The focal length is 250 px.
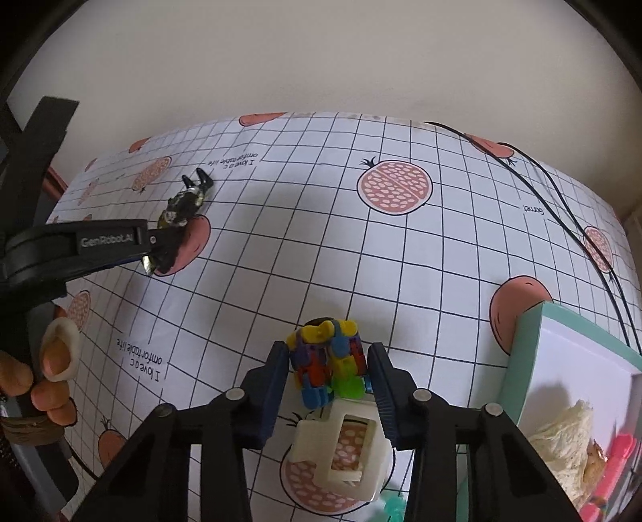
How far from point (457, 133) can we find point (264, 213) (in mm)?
235

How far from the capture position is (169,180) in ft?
0.798

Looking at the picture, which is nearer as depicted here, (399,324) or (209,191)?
(399,324)

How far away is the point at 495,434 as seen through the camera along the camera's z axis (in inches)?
2.04

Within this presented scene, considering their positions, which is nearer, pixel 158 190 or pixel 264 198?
pixel 264 198

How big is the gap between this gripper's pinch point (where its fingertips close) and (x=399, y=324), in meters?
0.050

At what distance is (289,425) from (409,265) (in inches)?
5.09

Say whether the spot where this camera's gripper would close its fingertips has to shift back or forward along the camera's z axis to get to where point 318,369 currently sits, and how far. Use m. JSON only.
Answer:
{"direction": "back", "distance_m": 0.020}

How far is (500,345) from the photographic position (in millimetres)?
131

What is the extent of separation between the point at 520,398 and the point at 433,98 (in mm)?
323

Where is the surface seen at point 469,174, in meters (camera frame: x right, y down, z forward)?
(0.139, -0.105, 0.192)

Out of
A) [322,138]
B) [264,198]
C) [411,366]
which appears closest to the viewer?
[411,366]

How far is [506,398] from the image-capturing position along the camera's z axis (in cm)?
10.8

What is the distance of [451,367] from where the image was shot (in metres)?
0.132

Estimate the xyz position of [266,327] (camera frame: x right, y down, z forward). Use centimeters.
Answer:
(-3.8, 2.9, 15.6)

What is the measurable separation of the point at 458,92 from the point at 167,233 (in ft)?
1.156

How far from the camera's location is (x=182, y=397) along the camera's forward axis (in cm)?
14.1

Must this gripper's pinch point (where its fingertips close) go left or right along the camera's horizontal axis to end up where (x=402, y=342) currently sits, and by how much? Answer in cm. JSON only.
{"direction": "right", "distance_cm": 4.6}

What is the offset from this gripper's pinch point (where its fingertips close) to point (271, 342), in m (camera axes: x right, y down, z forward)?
(-0.035, 0.001, 0.022)

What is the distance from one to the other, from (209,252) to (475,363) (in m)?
0.212

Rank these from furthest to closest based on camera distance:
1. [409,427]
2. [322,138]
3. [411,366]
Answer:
[322,138], [411,366], [409,427]

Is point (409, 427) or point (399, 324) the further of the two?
point (399, 324)

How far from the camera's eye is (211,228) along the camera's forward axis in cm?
19.7

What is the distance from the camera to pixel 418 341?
141 millimetres

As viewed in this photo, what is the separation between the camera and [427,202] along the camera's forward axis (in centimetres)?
18.2

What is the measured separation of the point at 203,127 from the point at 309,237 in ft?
0.936

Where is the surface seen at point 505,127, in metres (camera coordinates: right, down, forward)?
(0.238, -0.205, 0.210)
